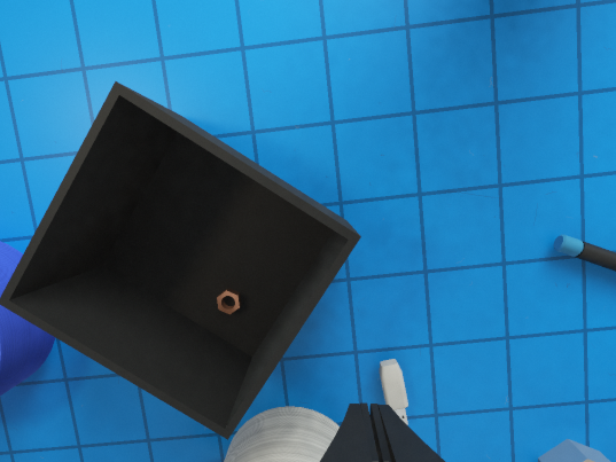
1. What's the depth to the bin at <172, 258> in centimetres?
25.4 cm
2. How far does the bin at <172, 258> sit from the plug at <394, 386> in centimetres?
15.5 cm
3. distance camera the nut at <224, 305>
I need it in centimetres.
25.3 cm
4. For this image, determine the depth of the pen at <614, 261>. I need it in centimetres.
24.1 cm
